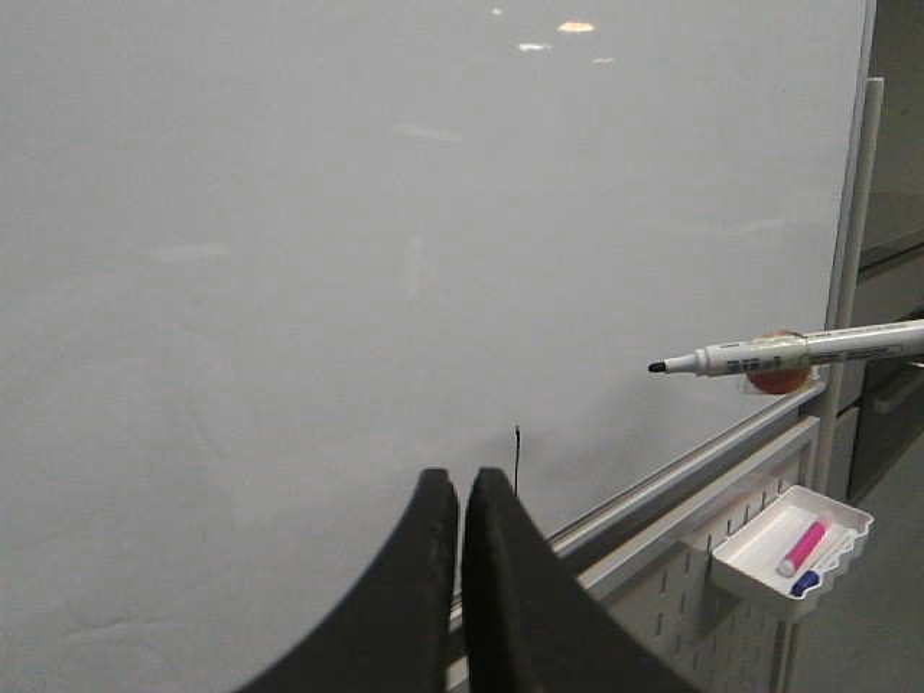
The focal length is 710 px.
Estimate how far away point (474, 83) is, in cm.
35.1
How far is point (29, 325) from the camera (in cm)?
23.9
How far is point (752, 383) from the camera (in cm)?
33.9
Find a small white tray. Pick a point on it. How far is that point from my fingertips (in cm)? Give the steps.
Where the fingertips would meet: at (460, 519), depth ≈ 11.6 cm
Small white tray: at (786, 546), depth ≈ 67.9 cm
Ahead = object depth - fingertip depth = 67.9 - 11.6 = 56.3 cm
Right of the fingertips ≈ 30.6 cm
Down from the fingertips ≈ 18.3 cm
Straight-line distance = sqrt(ahead^2 + right^2 + down^2) = sqrt(56.3^2 + 30.6^2 + 18.3^2) = 66.6 cm
